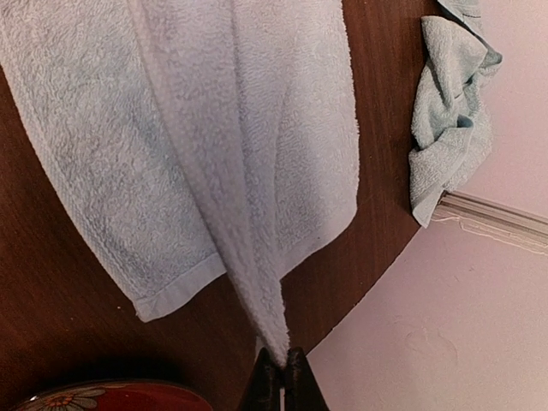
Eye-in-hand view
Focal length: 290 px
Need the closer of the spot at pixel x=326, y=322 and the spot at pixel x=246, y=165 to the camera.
The spot at pixel x=246, y=165.
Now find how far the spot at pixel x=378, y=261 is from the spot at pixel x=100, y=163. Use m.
0.276 m.
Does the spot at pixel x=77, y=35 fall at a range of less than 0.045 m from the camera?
No.
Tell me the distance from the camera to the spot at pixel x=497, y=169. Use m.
0.391 m.
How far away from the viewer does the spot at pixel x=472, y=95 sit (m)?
0.282 m.
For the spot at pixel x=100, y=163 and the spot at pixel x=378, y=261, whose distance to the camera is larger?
The spot at pixel x=378, y=261.
